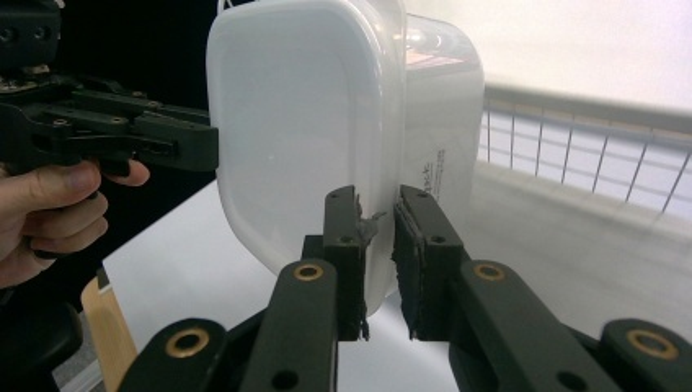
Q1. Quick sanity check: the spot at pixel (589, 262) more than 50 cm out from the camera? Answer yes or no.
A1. no

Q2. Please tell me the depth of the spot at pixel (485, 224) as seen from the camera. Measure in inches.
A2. 13.0 in

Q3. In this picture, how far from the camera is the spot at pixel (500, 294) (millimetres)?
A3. 63 mm

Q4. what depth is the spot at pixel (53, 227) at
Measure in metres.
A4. 0.205 m

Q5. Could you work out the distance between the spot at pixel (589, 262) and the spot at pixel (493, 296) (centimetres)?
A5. 27.1 cm

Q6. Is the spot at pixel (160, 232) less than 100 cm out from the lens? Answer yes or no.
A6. yes

